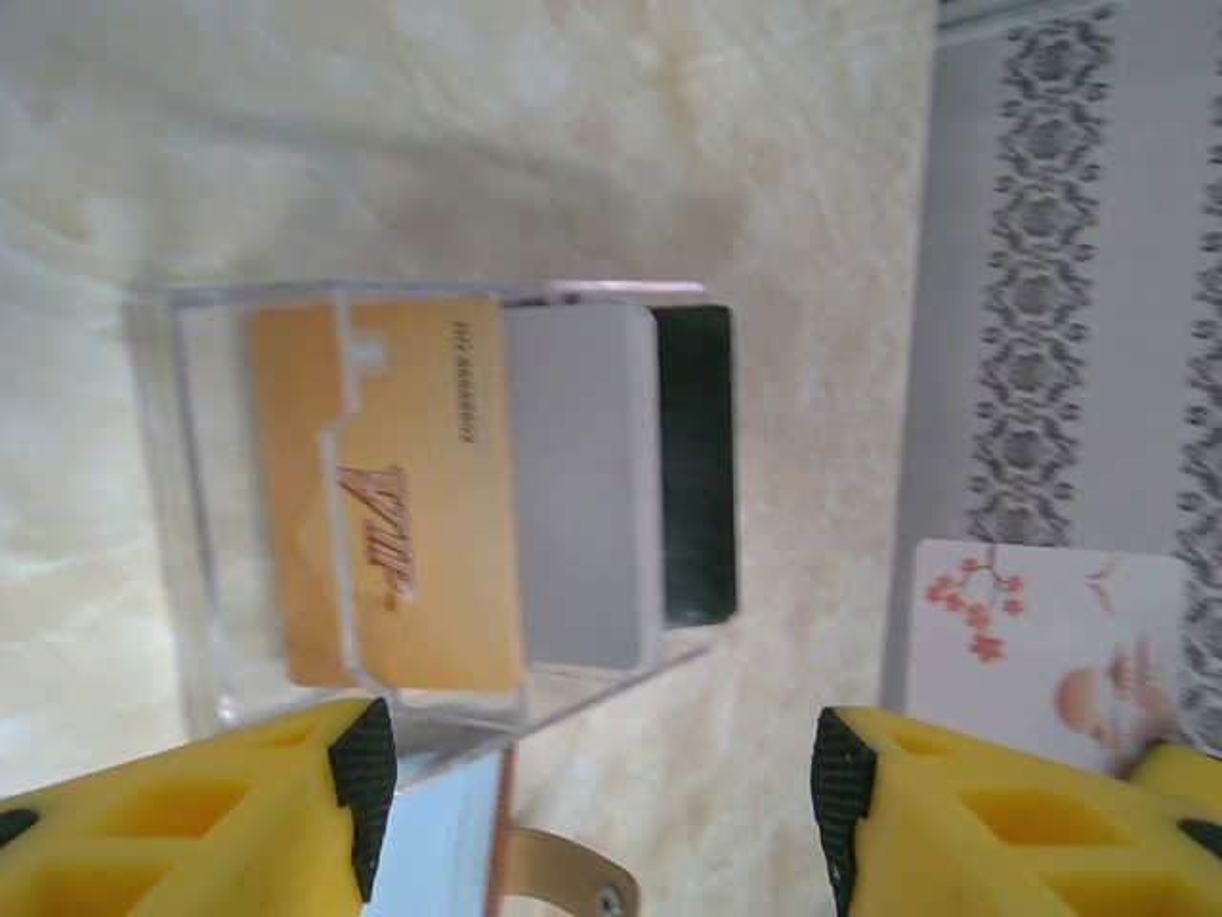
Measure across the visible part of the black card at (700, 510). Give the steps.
Physical span ≈ 8.4 cm
Endpoints: (691, 307), (705, 624)
Apparent span = √((705 - 691)² + (624 - 307)²) = 317 px
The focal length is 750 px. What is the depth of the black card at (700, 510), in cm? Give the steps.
Depth = focal length × physical span / apparent span = 750 × 8.4 / 317 = 19.9 cm
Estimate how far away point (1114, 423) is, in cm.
53.2
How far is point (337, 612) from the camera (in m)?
0.169
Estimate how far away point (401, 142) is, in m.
0.196
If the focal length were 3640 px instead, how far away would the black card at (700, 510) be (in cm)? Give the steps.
Depth = focal length × physical span / apparent span = 3640 × 8.4 / 317 = 96.5 cm
